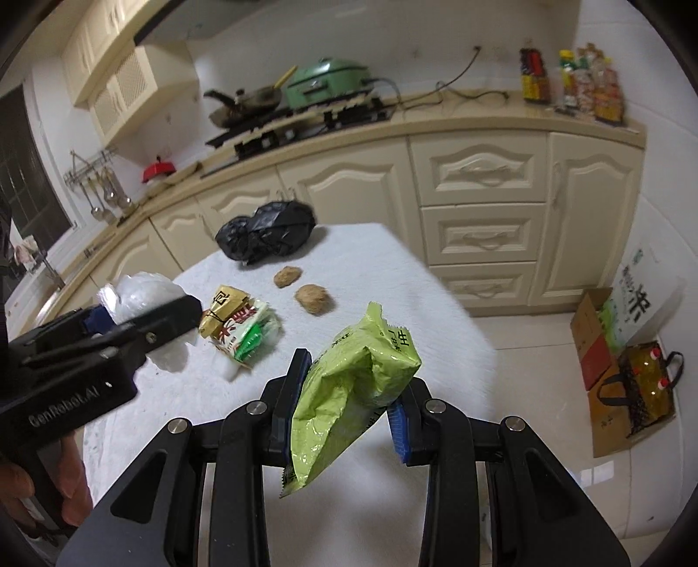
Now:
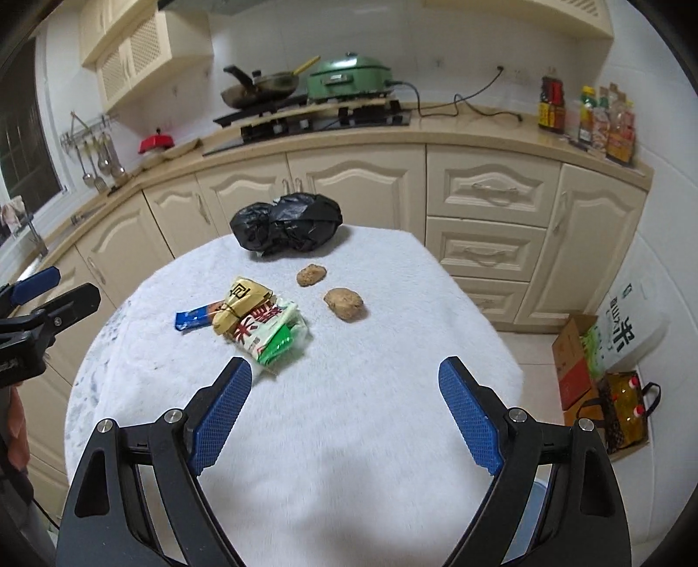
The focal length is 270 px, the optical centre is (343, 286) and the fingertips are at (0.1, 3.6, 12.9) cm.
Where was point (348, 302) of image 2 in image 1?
[312, 296]
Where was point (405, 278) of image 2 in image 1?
[373, 268]
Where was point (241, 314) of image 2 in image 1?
[224, 318]
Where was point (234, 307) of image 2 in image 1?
[217, 312]
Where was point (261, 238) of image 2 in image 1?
[242, 248]
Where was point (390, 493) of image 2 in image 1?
[347, 480]
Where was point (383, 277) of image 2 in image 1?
[354, 270]
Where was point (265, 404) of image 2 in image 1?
[239, 396]
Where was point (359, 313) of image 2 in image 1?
[326, 306]
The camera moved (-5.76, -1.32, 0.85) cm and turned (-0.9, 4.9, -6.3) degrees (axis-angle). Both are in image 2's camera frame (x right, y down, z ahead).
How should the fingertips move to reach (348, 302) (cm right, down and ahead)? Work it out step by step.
Same point in image 1: (312, 296)
Lens distortion: small
Without the rotation = (312, 296) rotated by (0.9, -4.9, 6.3) degrees = (288, 287)
Parallax in x = 288 - 348 = -60 px
Pixels from centre = 288 - 343 = -55 px
Depth = (focal length * move right - pixels from centre * move ahead) / parallax = (270 * (-5.76) - (-55) * 0.85) / (-60) = (-1555.2 - (-46.75)) / (-60) = -1508.45 / (-60) = 25.1 cm
Right of the camera = (x - centre x) * depth / focal length = (348 - 343) * 25.1 / 270 = 0.5 cm
Down from the camera = (y - centre y) * depth / focal length = (302 - 286) * 25.1 / 270 = 1.5 cm
Offset = (right, down, depth) - fingertips = (0.5, 1.5, 25.1) - (0.1, 3.6, 12.9) = (0.4, -2.1, 12.2) cm
Would the fingertips close on that exact spot? no
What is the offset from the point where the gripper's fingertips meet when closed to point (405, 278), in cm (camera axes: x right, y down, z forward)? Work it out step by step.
Same point in image 1: (373, 268)
Lens distortion: small
Without the rotation = (373, 268) rotated by (0.9, -4.9, 6.3) degrees = (352, 266)
Parallax in x = 352 - 405 = -53 px
Pixels from centre = 352 - 343 = 9 px
Depth = (focal length * move right - pixels from centre * move ahead) / parallax = (270 * (-5.76) - 9 * 0.85) / (-53) = (-1555.2 - 7.65) / (-53) = -1562.85 / (-53) = 29.5 cm
Right of the camera = (x - centre x) * depth / focal length = (405 - 343) * 29.5 / 270 = 6.8 cm
Down from the camera = (y - centre y) * depth / focal length = (278 - 286) * 29.5 / 270 = -0.9 cm
Offset = (right, down, depth) - fingertips = (6.8, -0.9, 29.5) - (0.1, 3.6, 12.9) = (6.7, -4.5, 16.6) cm
Would the fingertips close on that exact spot? no
